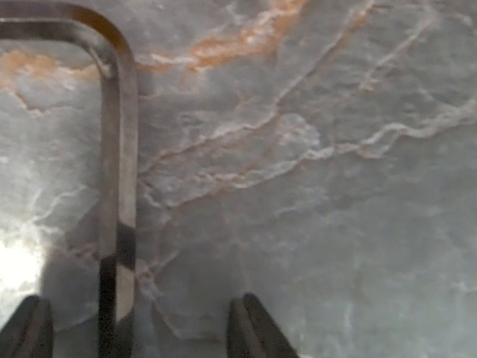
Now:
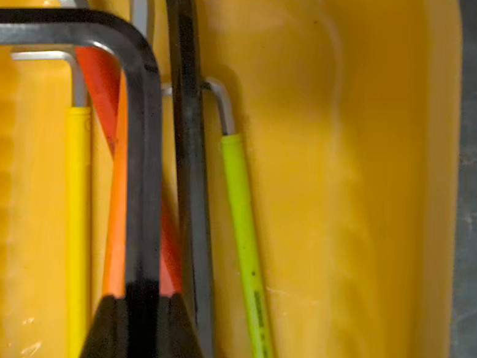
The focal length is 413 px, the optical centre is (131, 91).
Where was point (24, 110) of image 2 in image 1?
out of view
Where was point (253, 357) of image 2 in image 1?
out of view
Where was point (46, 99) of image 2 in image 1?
out of view
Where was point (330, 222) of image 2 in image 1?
out of view
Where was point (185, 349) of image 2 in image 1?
on the gripper
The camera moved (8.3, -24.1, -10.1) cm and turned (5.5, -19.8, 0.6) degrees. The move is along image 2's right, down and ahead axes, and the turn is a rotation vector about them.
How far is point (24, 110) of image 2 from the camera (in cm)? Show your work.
Same point in image 1: out of view, so can't triangulate
Depth ≈ 18.9 cm
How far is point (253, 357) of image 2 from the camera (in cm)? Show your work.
Same point in image 1: out of view, so can't triangulate
Depth ≈ 14.8 cm
